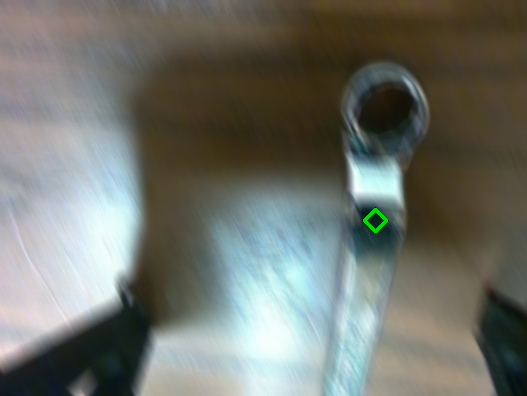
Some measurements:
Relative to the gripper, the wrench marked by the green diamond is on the right.
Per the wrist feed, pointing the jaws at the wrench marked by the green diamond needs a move up.
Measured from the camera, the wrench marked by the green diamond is 6.9cm away.
